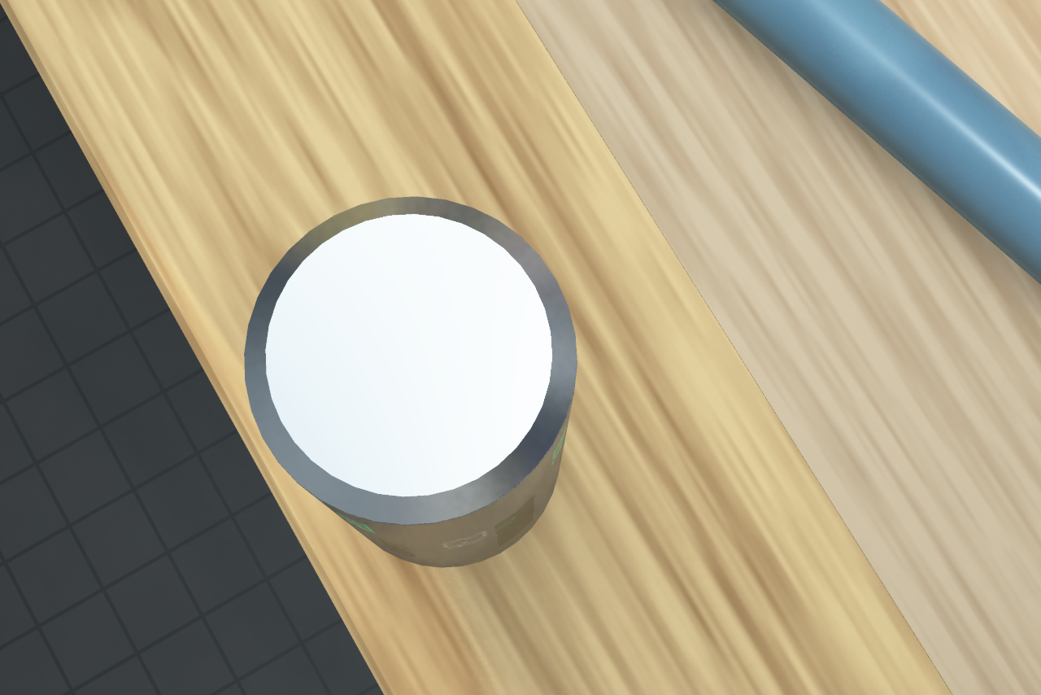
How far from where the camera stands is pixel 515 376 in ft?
0.889

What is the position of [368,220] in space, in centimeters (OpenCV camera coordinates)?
(-2.4, -2.0, 27.6)

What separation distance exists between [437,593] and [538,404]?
138mm

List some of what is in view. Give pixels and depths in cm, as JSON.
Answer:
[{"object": "can", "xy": [416, 376], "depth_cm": 27.1}]

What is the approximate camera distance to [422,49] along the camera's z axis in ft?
1.382

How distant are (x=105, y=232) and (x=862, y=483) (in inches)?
35.74

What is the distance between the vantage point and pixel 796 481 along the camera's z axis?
1.320ft

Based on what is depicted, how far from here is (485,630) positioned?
39.6 cm

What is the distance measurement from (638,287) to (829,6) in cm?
7.8

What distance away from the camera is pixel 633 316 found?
409 millimetres

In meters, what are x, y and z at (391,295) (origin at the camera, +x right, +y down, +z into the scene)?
(-0.020, -0.008, 0.273)

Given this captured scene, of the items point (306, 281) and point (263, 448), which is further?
point (263, 448)

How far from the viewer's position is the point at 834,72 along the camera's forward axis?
398 mm

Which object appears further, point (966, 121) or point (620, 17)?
point (620, 17)

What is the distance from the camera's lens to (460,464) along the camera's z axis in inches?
10.57

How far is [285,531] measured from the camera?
1184 mm

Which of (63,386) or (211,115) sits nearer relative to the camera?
(211,115)

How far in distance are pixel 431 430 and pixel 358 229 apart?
3.4 cm
